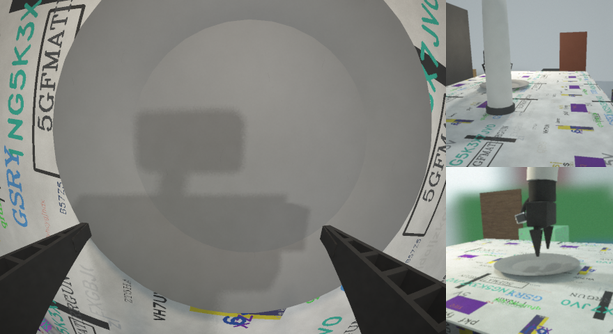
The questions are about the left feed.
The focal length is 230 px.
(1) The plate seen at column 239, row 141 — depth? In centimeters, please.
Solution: 12.7
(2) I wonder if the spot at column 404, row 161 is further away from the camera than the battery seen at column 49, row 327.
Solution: No.
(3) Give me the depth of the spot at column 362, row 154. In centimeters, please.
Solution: 12.8
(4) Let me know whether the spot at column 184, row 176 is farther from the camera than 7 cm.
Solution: Yes.
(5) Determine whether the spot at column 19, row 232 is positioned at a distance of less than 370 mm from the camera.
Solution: Yes.
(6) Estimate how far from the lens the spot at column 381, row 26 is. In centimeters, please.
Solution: 9.7
